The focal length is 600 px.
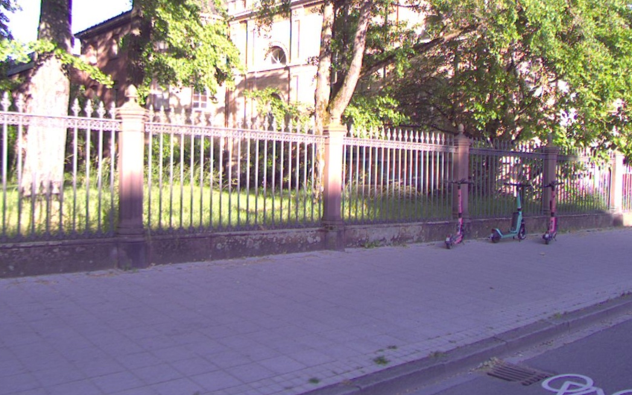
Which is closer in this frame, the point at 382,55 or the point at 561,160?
the point at 382,55

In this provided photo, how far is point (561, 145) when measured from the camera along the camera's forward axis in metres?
16.1

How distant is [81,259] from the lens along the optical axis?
7.18 metres

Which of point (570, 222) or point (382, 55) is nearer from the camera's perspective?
point (382, 55)

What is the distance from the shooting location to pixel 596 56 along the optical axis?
14913mm

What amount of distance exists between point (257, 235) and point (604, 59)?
34.6 feet

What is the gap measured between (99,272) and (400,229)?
235 inches

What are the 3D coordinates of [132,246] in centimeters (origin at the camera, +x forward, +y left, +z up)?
(751, 236, -61)

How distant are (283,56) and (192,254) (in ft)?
91.6

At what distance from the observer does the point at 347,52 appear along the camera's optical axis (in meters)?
15.7

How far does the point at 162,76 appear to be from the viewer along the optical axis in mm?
13278

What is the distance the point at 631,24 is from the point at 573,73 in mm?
1991

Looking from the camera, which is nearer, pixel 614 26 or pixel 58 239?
pixel 58 239

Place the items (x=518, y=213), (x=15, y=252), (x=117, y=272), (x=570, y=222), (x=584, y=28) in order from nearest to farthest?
(x=15, y=252) → (x=117, y=272) → (x=518, y=213) → (x=584, y=28) → (x=570, y=222)

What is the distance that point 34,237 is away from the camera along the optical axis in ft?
22.7

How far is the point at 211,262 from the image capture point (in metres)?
8.16

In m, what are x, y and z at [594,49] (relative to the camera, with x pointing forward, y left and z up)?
(15.50, -6.89, 3.56)

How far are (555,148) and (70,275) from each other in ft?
39.5

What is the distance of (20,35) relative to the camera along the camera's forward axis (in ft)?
29.7

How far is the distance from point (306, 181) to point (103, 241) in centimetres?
355

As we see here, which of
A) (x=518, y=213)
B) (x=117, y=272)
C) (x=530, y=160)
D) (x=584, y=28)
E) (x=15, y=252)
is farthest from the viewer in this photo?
(x=530, y=160)

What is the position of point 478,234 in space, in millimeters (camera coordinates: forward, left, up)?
(12704, -3306, -732)

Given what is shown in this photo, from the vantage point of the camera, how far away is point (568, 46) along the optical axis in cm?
1503
